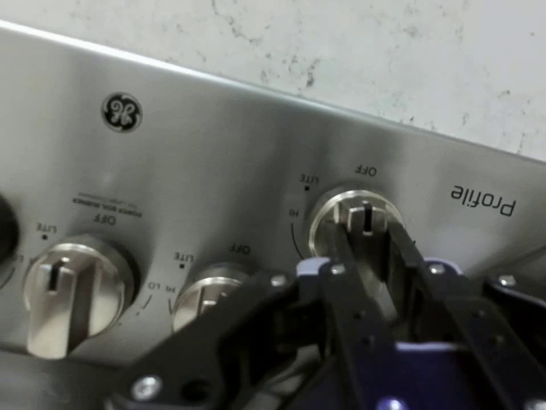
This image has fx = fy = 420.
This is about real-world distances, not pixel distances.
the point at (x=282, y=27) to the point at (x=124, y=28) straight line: 6.7 cm
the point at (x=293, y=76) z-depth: 18.6 cm
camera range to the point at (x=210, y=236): 19.2 cm
